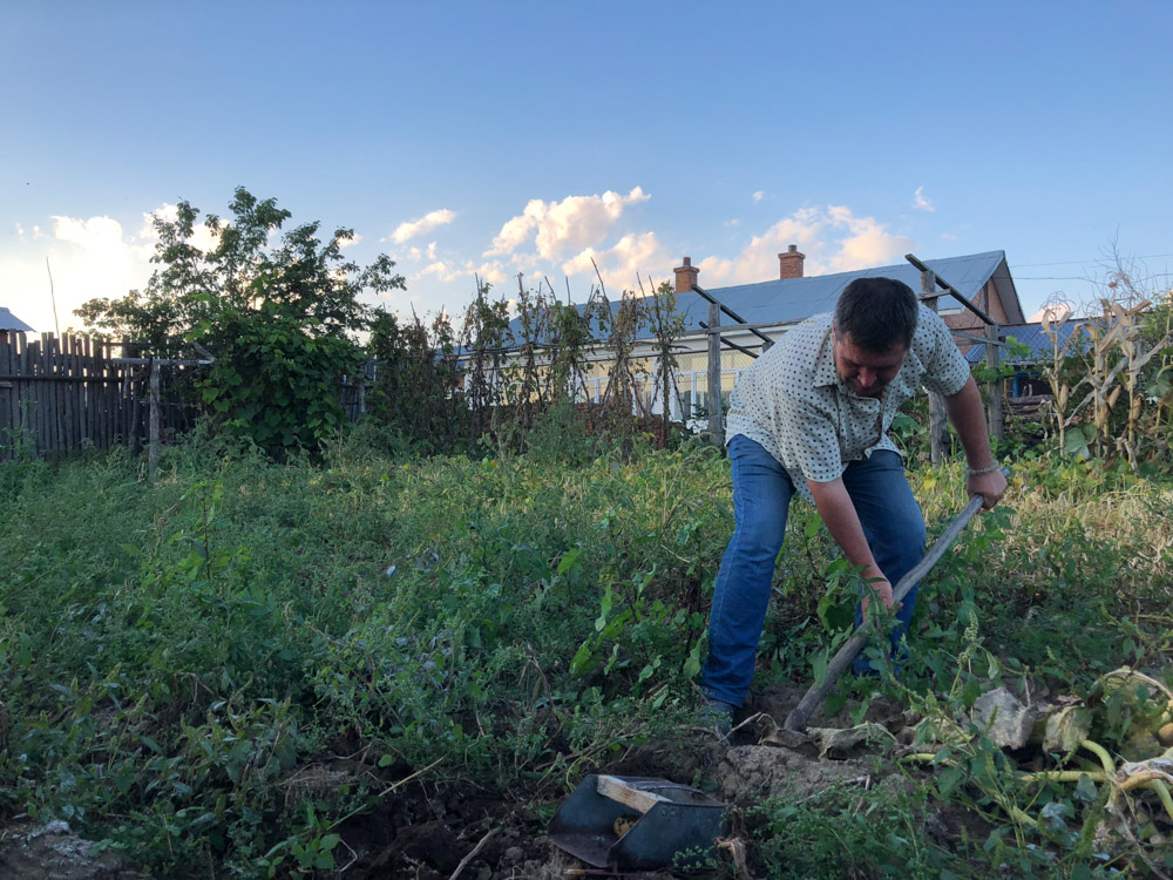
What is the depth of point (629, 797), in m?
2.008
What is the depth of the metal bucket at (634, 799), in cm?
194.7
